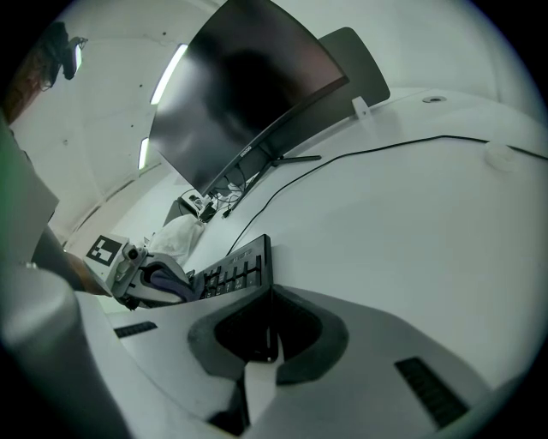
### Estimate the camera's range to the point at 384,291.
6.4 centimeters.

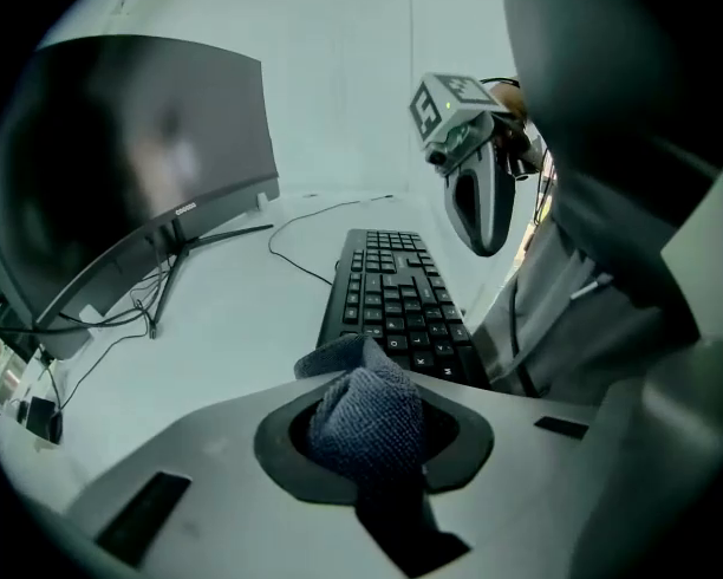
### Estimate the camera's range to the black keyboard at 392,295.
18.3 centimeters.

